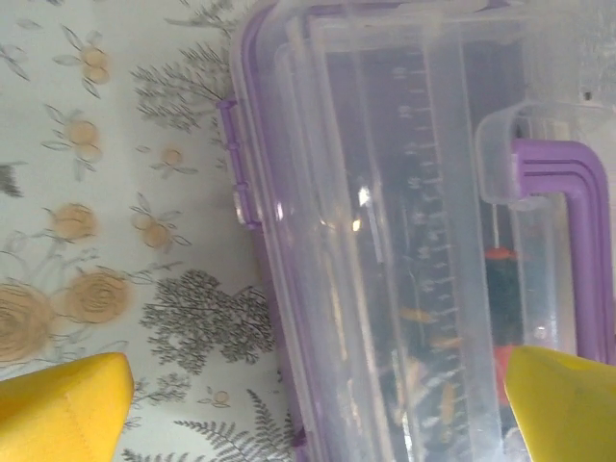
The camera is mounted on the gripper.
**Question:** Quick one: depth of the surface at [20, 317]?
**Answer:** Approximately 7.1in.

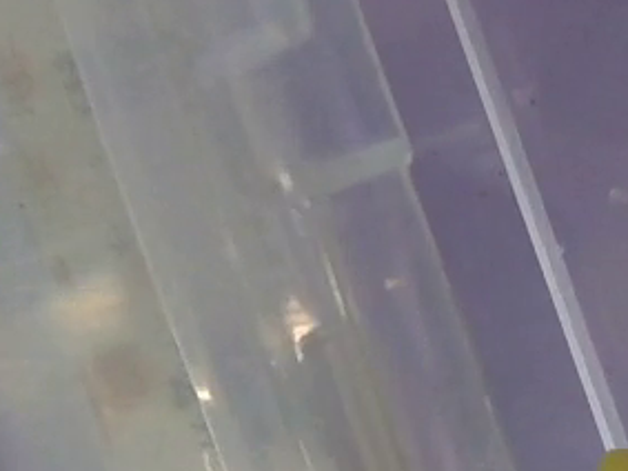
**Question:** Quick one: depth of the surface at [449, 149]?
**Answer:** Approximately 10.6in.

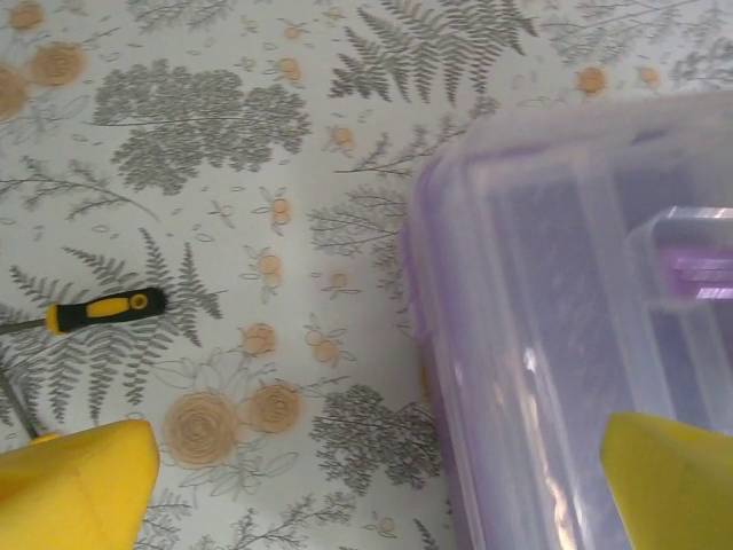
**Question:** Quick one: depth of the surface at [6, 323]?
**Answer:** Approximately 9.6in.

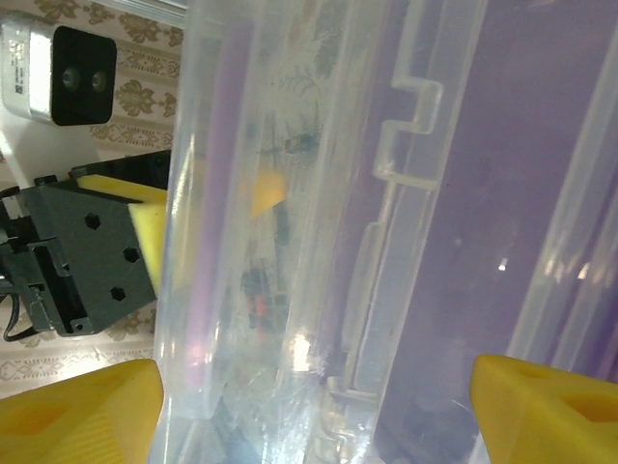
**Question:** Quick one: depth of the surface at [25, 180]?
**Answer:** Approximately 6.4in.

